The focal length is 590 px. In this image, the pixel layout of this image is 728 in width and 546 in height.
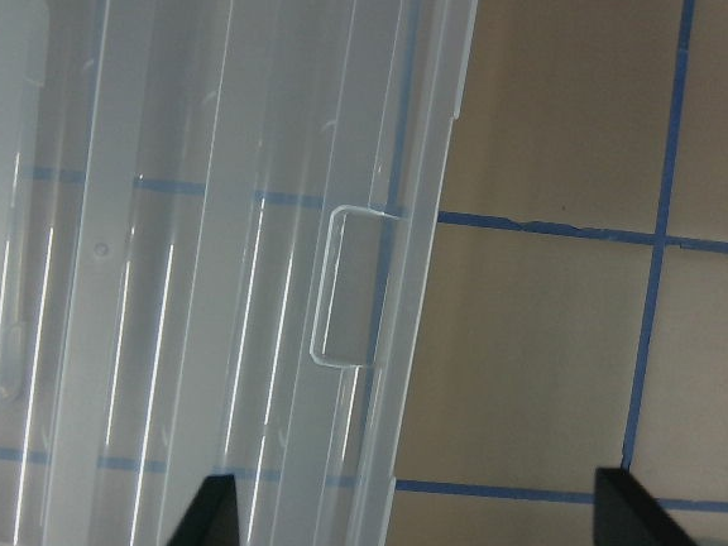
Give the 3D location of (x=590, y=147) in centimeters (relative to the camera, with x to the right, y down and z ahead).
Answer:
(19.4, -10.8, 50.2)

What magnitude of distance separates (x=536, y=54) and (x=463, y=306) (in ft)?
0.725

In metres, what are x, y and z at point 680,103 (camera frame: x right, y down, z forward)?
(0.272, -0.146, 0.502)

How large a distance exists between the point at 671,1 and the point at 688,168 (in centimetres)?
14.2

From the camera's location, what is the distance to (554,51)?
0.493m

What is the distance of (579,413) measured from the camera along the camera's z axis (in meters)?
0.523

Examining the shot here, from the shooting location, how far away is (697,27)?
0.497 m

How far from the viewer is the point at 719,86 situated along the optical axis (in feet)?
1.649

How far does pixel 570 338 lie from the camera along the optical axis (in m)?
0.516

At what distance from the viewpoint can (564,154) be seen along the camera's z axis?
50.1cm

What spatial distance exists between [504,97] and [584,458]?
32.6cm

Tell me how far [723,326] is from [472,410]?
0.238 m

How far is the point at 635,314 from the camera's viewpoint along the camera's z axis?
1.696 feet

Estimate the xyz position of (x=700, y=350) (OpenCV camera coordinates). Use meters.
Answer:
(0.302, 0.070, 0.523)

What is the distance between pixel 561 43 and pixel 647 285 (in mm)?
221

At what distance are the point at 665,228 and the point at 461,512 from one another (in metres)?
0.309

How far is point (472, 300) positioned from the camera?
0.509m

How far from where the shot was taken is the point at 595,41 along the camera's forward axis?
19.42 inches
